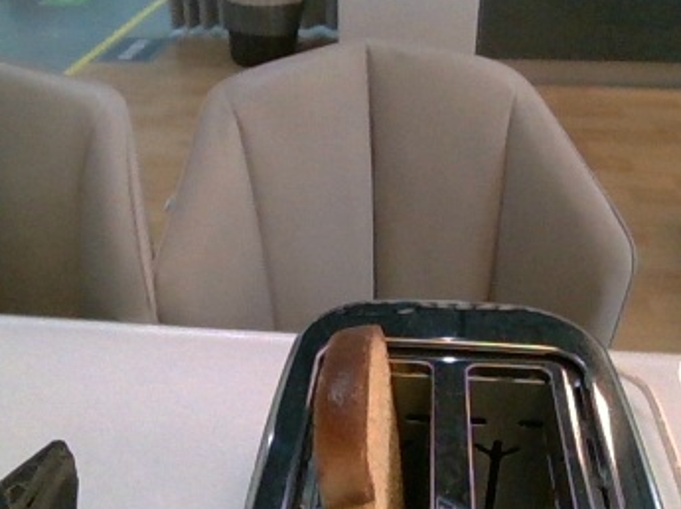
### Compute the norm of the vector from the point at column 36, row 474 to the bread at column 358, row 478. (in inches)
6.8 in

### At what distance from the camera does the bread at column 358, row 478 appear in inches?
9.8 in

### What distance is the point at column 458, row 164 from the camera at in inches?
34.0 in

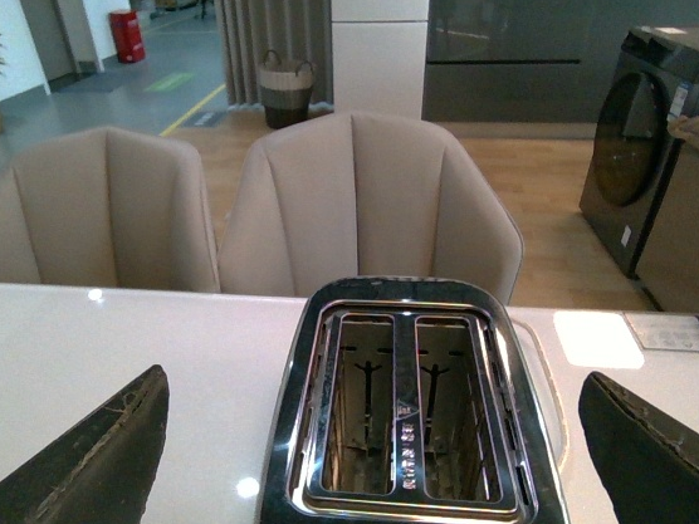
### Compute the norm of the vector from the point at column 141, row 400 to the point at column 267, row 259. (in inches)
29.1 in

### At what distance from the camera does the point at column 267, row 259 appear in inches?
32.1 in

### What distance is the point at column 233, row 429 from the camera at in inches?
20.4 in

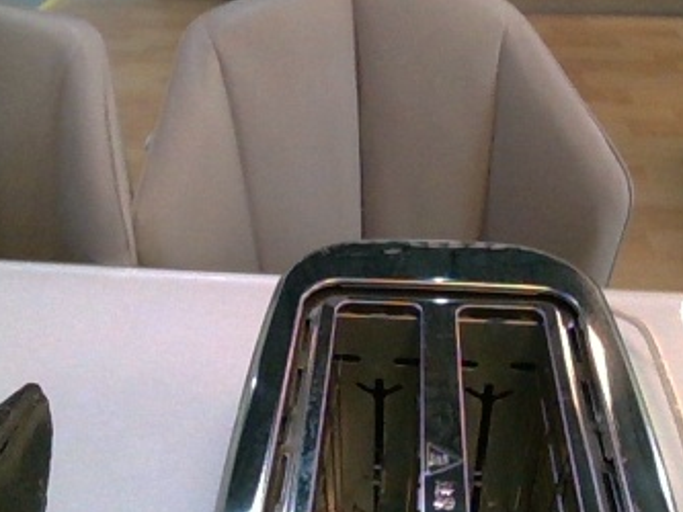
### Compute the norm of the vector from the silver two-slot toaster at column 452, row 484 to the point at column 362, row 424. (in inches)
5.2 in

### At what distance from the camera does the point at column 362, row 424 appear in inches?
16.1 in

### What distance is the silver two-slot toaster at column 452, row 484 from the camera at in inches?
11.0 in

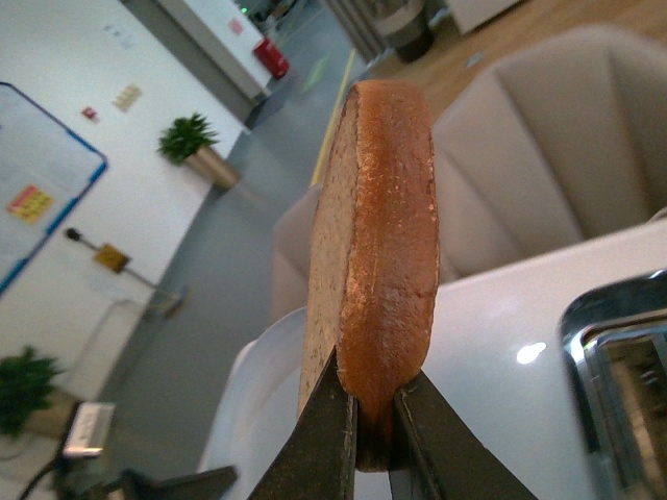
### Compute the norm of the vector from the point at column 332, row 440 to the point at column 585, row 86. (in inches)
31.9 in

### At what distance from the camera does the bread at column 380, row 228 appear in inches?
3.3 in

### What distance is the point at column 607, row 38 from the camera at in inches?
26.1 in

